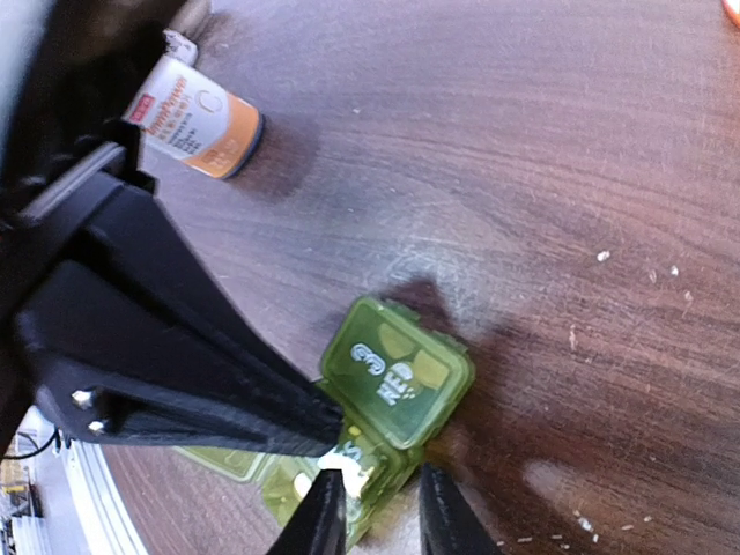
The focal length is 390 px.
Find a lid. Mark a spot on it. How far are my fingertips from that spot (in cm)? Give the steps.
Where the fingertips would meet: at (382, 484), depth ≈ 9.2 cm
Lid: at (405, 376), depth ≈ 9.7 cm
Forward = object depth - fingertip depth = 9.7 - 9.2 = 0.5 cm
Right of the fingertips ≈ 0.6 cm
Down from the fingertips ≈ -2.9 cm
Straight-line distance = √(forward² + right² + down²) = √(0.5² + 0.6² + (-2.9)²) = 3.0 cm
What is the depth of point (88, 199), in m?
0.071
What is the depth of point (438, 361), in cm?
9.4
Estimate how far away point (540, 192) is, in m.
0.115
